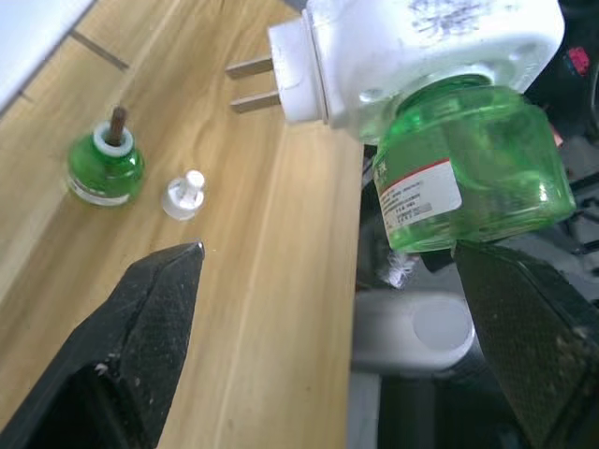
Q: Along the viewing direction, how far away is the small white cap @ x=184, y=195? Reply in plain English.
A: In camera coordinates, the small white cap @ x=184, y=195 has a depth of 26.5 cm.
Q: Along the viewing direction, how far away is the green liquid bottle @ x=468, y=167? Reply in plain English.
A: In camera coordinates, the green liquid bottle @ x=468, y=167 has a depth of 8.9 cm.
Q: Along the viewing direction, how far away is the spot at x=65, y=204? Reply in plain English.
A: In camera coordinates, the spot at x=65, y=204 has a depth of 24.4 cm.
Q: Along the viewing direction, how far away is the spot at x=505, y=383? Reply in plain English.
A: In camera coordinates, the spot at x=505, y=383 has a depth of 7.6 cm.
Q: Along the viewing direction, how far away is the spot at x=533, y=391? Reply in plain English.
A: In camera coordinates, the spot at x=533, y=391 has a depth of 6.7 cm.
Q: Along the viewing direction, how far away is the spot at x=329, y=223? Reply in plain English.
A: In camera coordinates, the spot at x=329, y=223 has a depth of 35.2 cm.
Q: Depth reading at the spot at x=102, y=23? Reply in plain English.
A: The camera is separated from the spot at x=102, y=23 by 32.0 cm.
